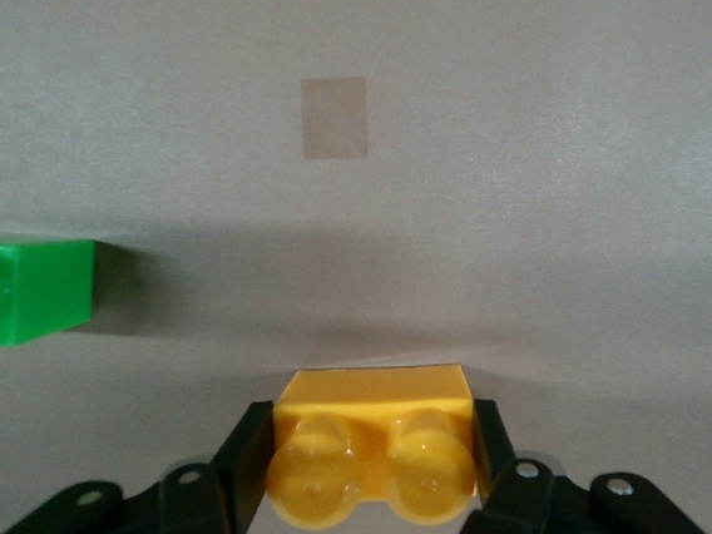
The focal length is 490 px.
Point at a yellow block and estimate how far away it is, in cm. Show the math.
Position in the image: (364, 434)
Endpoints: (366, 369), (372, 499)
Span in the image = √((372 - 366)² + (499 - 369)²) = 130 px
Physical span ≈ 4.2 cm
Depth = focal length × physical span / span in the image = 490 × 4.2 / 130 = 15.8 cm
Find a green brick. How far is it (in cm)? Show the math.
Position in the image: (45, 273)
Endpoints: (47, 240), (47, 334)
Span in the image = 334 - 240 = 94 px
Physical span ≈ 3.1 cm
Depth = focal length × physical span / span in the image = 490 × 3.1 / 94 = 16.2 cm
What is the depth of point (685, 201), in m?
0.181
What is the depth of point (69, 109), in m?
0.174
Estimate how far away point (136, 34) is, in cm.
17.3
